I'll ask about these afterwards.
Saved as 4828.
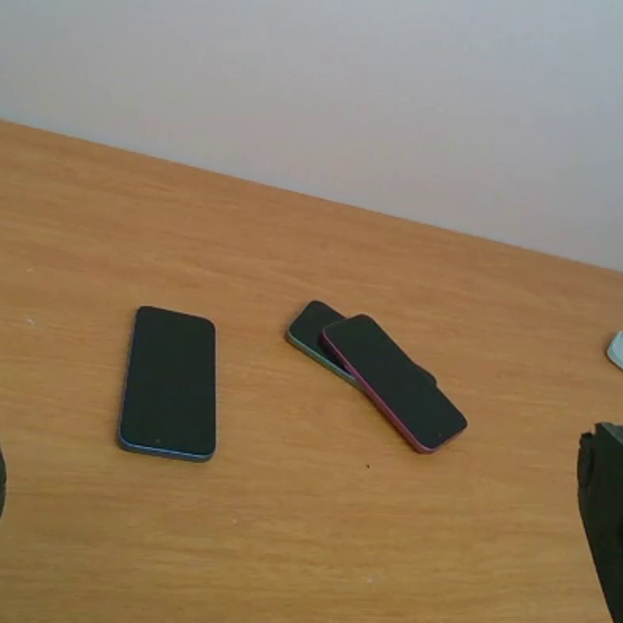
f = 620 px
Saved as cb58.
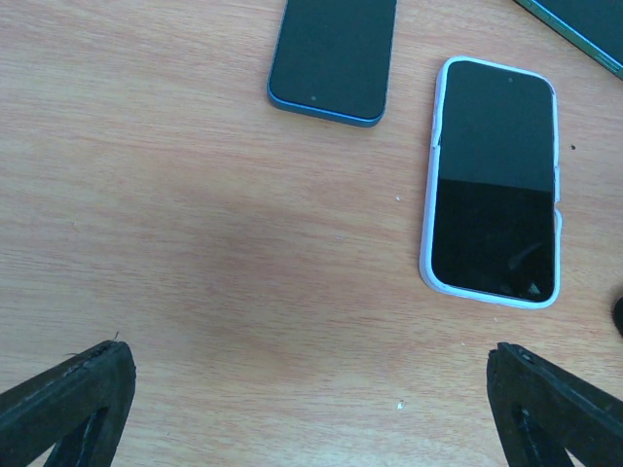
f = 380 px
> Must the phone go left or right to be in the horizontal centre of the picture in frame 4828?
Right
